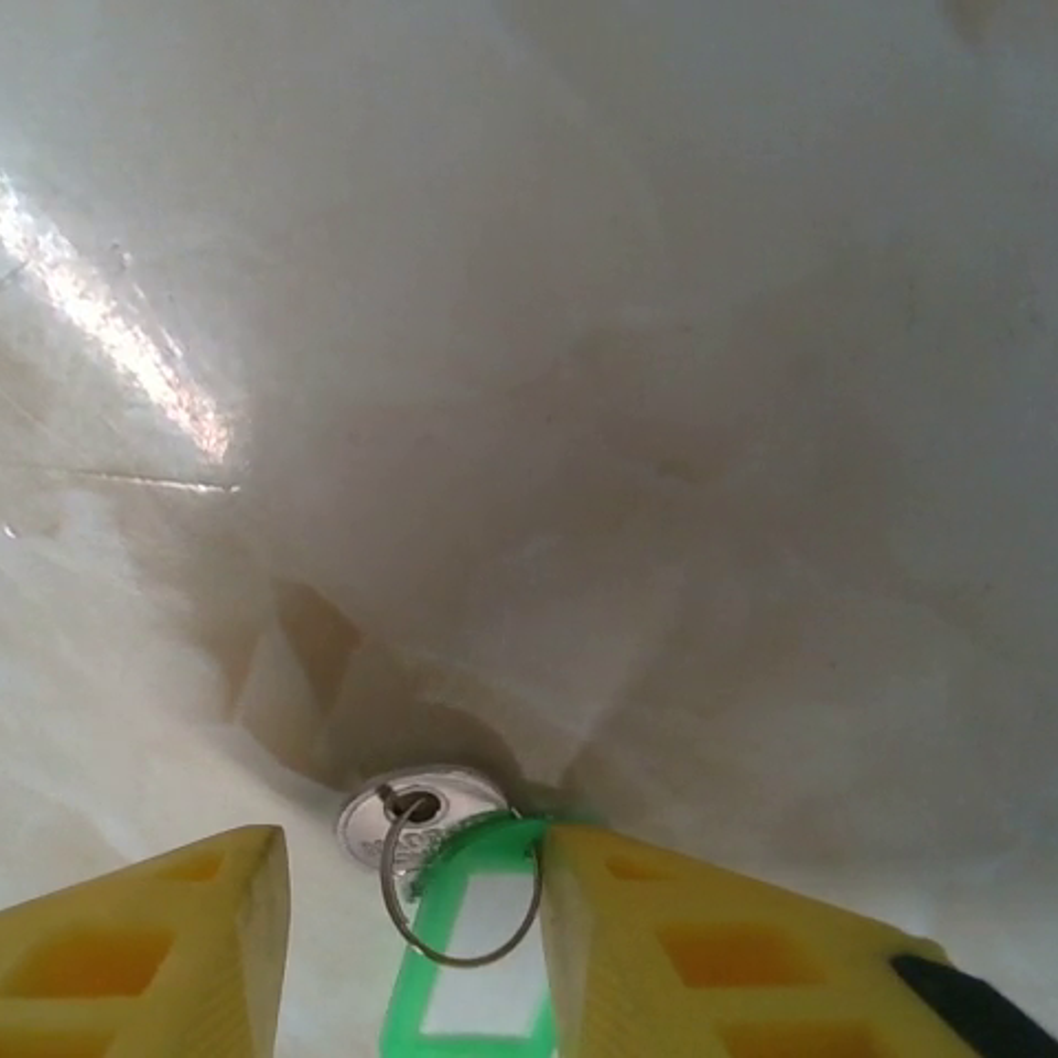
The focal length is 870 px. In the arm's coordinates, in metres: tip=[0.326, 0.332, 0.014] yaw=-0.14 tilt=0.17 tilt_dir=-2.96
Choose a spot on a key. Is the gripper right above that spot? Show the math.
Key: at (472, 953)
Going straight down, the gripper lands at: (422, 835)
Error right in the picture ≈ 0.007 m
Error up in the picture ≈ -0.018 m
Picture right, in the arm's axes = (cos(yaw), sin(yaw)) = (cos(-0.14), sin(-0.14)) = (0.990, -0.140)
Picture up, in the arm's axes = (-sin(yaw), cos(yaw)) = (0.140, 0.990)
Move = error right · picture right + error up · picture up = 0.007 · (0.990, -0.140) + (-0.018) · (0.140, 0.990) = (0.004, -0.019) m
Goal = tip + move = (0.326, 0.332) + (0.004, -0.019) = (0.330, 0.313) m
Distance to move = √(0.004² + (-0.019)²) = 0.019 m
Lined up (within 0.02 m)? 0.019 < 0.02, so yes
